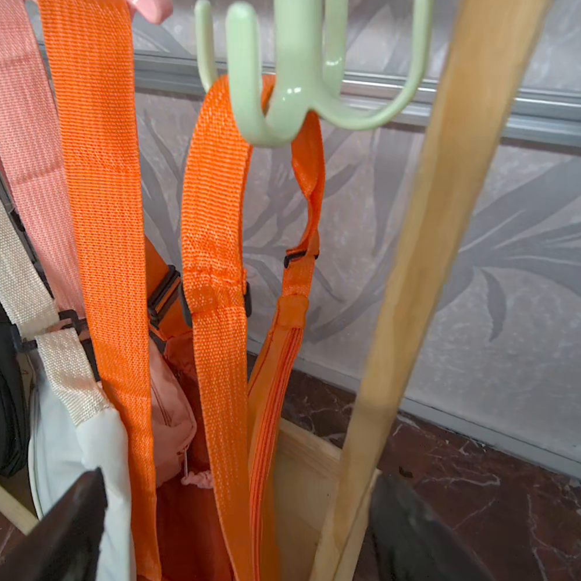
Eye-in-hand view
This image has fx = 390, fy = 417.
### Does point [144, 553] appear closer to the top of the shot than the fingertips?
no

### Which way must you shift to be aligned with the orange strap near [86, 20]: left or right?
left

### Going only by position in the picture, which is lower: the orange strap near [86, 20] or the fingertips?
the fingertips

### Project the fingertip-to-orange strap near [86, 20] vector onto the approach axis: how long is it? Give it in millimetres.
135

